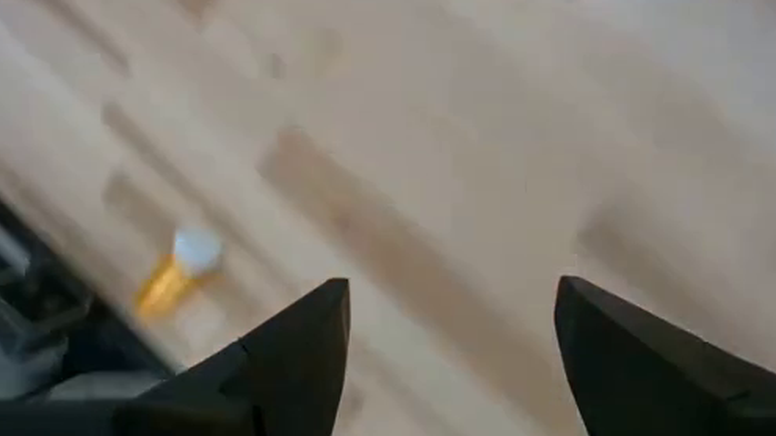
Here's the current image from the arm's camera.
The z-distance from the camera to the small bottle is 0.299 m.
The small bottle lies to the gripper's left.
